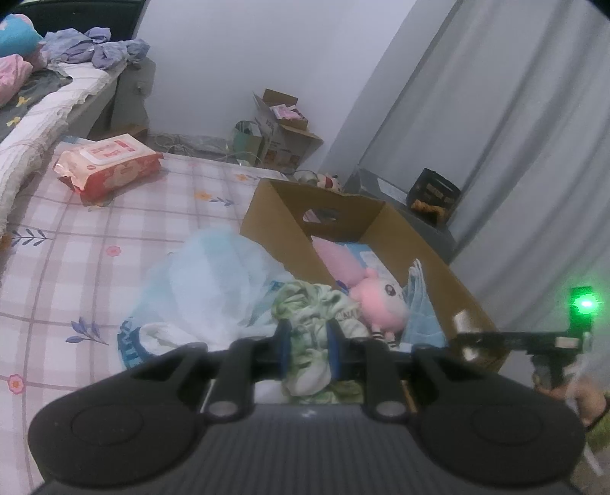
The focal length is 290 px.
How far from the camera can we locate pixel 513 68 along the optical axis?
3.030ft

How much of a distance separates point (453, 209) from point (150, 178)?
1.221m

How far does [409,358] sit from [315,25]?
212.6cm

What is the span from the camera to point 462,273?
4.070 ft

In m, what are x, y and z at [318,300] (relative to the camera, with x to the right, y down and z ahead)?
(0.005, 0.022, 0.159)

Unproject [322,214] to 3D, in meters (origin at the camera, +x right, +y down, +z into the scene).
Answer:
(0.022, -0.080, 0.492)

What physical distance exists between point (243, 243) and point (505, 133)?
141.8 centimetres

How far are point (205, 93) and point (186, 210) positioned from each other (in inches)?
62.42

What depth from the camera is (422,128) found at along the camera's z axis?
4.665 ft

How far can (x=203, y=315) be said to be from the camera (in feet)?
0.665

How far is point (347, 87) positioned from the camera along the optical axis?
58.38 inches

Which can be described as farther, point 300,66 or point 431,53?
point 300,66

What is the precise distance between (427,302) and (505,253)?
973 millimetres

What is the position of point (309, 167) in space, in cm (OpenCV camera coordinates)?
(-0.3, -60.8, 178.2)

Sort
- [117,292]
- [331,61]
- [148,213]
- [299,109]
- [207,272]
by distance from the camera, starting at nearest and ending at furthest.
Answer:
[207,272] → [117,292] → [148,213] → [331,61] → [299,109]

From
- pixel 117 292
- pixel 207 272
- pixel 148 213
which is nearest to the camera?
pixel 207 272

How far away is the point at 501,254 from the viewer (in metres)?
1.086

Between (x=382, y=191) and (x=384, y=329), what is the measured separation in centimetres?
99.2

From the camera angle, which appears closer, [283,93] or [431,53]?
[431,53]

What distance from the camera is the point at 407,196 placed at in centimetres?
125.4

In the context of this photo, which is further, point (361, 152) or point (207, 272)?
point (361, 152)

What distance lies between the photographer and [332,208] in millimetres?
489

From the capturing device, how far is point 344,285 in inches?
15.69
